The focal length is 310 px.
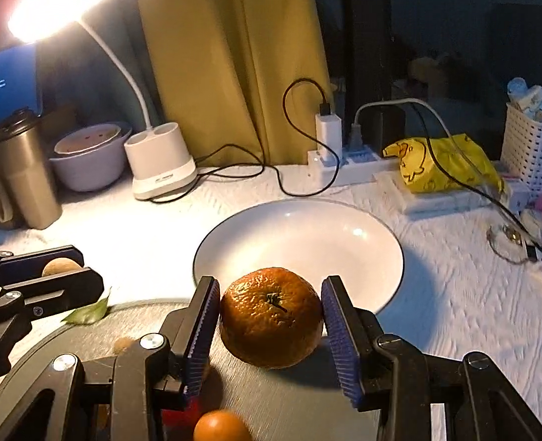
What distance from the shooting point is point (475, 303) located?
21.5 centimetres

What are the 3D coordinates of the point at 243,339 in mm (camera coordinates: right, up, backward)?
(-10, -44, -106)

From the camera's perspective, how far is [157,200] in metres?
0.409

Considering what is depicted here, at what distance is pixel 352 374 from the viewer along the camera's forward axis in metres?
0.073

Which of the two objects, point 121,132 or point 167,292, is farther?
point 121,132

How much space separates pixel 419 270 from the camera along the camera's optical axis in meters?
0.259

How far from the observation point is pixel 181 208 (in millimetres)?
389

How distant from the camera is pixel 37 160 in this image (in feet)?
1.056

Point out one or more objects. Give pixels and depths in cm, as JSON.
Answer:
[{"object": "dark round mat", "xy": [314, 440], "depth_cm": 15.0}, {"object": "white bowl", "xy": [299, 244], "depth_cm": 30.1}]

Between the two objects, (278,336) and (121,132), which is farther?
(121,132)

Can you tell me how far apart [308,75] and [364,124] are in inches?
4.18

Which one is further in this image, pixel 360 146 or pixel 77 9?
pixel 360 146

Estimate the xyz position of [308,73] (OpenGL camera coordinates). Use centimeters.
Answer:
(5.1, 19.3, -37.1)

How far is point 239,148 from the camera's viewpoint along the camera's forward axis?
47.9 centimetres

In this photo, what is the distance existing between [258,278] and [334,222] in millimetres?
203

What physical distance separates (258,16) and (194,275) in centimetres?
32.2

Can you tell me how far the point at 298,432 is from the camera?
6.15 inches

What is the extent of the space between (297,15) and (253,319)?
35.2 centimetres
